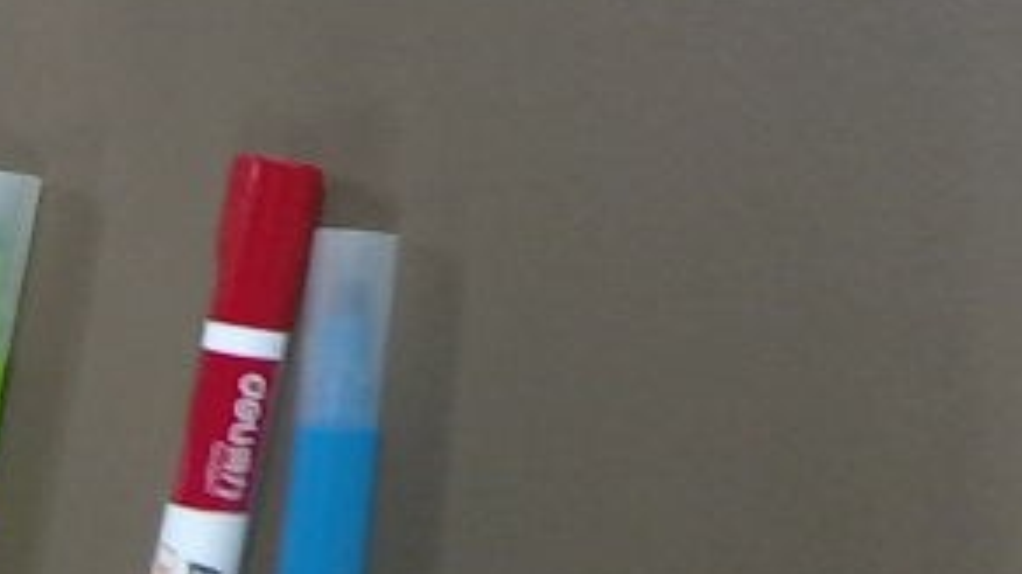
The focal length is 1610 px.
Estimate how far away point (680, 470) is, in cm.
28.8
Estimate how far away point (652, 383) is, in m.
0.291
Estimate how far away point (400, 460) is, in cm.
29.5
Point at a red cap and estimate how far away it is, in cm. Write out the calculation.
Position in the image: (271, 215)
Edge pixels: (247, 323), (282, 158)
Span in the image = √((282 − 247)² + (323 − 158)²) = 169 px
Real span ≈ 3.0 cm
Distance = focal length × real span ÷ span in the image = 1610 × 3.0 ÷ 169 = 28.6 cm
